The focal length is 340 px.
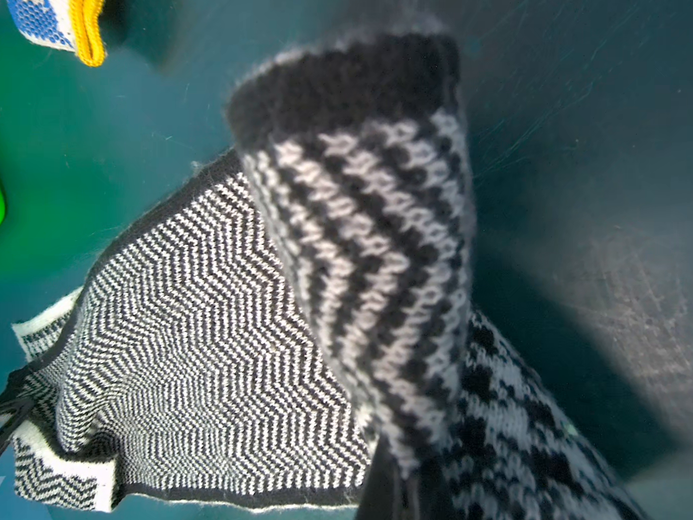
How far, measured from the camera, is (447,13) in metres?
0.140

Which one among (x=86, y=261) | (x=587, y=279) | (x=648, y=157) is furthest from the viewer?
(x=86, y=261)

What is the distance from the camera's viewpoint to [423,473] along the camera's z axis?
74 mm

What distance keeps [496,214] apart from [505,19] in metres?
0.074

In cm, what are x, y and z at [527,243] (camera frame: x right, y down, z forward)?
(8.3, -0.7, 14.4)

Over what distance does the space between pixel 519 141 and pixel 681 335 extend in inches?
3.94

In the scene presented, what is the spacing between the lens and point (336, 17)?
0.549ft

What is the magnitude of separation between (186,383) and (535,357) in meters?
0.249

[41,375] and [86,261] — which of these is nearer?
[86,261]

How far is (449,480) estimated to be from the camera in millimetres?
87

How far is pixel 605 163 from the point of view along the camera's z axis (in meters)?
0.120

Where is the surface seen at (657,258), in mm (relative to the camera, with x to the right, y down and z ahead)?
(125, -1, 118)

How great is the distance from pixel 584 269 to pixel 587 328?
2.6 cm

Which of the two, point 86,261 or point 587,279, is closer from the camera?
point 587,279

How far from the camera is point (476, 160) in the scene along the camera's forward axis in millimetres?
147

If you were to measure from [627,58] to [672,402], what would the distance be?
0.133m

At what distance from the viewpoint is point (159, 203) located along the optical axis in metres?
0.274

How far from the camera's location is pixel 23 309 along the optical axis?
0.475 m

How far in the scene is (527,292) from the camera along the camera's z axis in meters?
0.148

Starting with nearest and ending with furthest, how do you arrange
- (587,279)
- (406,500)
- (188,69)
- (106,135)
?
(406,500) → (587,279) → (188,69) → (106,135)

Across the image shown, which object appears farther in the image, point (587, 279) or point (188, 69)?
point (188, 69)

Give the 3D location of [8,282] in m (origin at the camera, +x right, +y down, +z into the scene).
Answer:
(-0.403, 0.025, 0.476)
